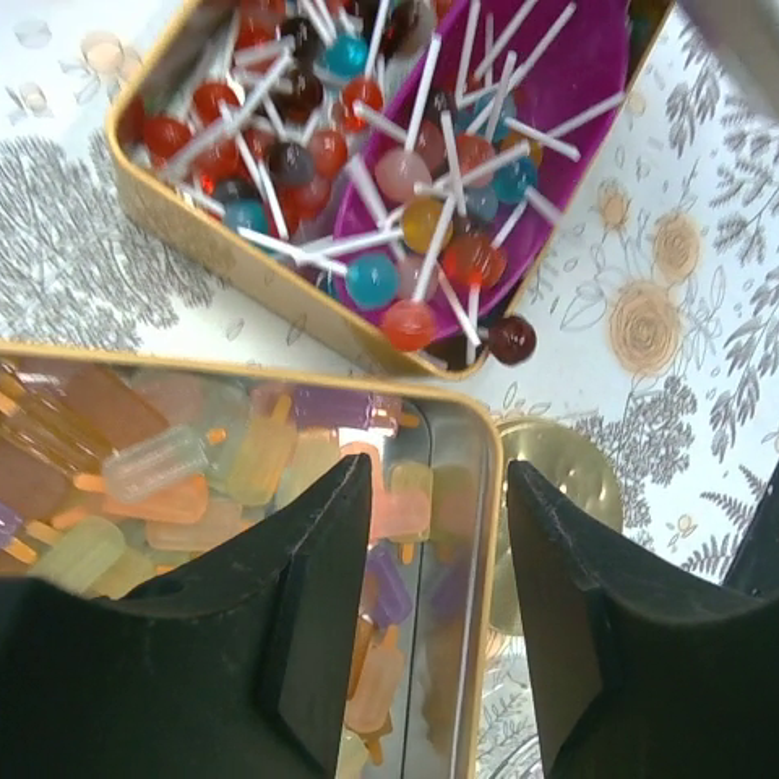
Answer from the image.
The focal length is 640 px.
Robot self-check: advance 300 millimetres in gripper direction; still short of the magenta scoop at pixel [580, 72]?
Answer:
nope
How far does the magenta scoop at pixel [580, 72] sit to either side of the jaws (mm)? A rough figure will do.
Answer:
45 to the right
